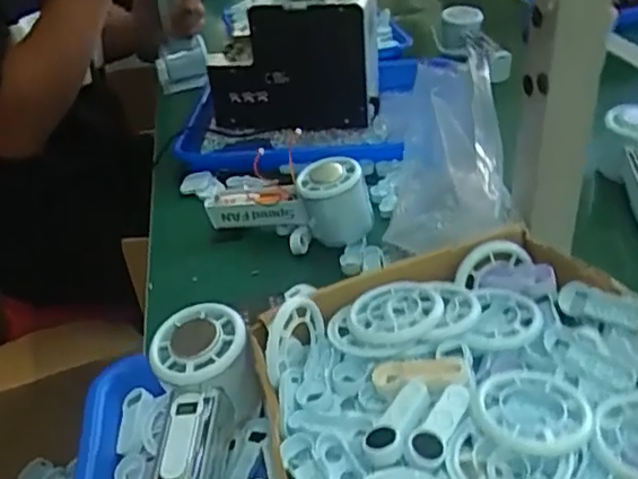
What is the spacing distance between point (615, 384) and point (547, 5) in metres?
0.225

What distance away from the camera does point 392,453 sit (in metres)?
0.315

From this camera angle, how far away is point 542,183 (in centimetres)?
48.2

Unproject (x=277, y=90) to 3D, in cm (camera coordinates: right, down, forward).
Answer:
(-4.7, -16.8, 74.9)

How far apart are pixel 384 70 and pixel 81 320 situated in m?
0.550

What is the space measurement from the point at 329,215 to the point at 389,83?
0.335 meters

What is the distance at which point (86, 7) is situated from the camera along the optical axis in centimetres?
90.0

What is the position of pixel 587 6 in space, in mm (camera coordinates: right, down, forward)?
(160, -139, 383)

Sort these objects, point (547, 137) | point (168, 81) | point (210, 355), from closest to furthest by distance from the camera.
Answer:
1. point (210, 355)
2. point (547, 137)
3. point (168, 81)

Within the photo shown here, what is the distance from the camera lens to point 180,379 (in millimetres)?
381

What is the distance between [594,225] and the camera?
2.077 feet

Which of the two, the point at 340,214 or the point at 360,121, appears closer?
the point at 340,214

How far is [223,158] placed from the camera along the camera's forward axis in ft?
2.274

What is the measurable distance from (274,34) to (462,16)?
11.85 inches

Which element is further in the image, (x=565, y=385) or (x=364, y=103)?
(x=364, y=103)

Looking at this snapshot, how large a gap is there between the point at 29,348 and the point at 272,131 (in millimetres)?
429

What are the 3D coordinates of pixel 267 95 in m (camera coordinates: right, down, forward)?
(-0.059, -0.165, 0.757)

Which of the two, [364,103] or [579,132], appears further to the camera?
[364,103]

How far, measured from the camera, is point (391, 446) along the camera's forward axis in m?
0.315

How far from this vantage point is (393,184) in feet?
2.097

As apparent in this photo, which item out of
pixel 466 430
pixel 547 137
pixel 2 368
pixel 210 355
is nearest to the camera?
pixel 466 430

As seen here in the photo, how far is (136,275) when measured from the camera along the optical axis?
0.801 metres

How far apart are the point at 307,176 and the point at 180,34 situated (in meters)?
0.425
